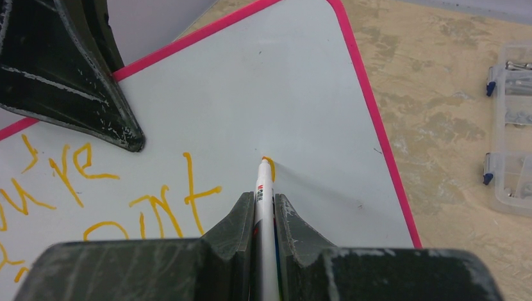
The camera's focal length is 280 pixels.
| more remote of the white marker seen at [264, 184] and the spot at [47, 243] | the spot at [47, 243] |
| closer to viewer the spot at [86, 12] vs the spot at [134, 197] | the spot at [86, 12] |
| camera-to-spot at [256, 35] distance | 163 millimetres |
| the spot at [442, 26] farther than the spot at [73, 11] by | 264 millimetres |
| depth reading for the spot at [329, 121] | 178 millimetres |
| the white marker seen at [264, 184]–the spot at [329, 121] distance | 63 millimetres |
